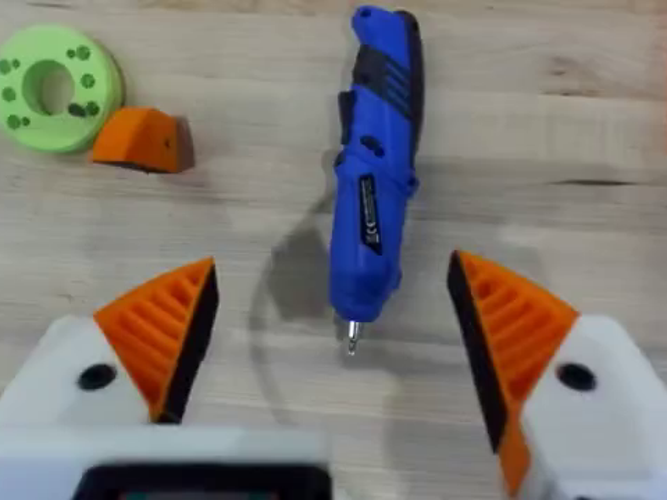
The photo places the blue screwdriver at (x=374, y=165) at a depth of 13 inches.
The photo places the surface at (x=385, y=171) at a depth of 13 inches.
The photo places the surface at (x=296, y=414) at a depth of 15 inches.
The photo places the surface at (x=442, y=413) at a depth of 15 inches.
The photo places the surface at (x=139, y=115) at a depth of 12 inches.
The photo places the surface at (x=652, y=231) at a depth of 14 inches.
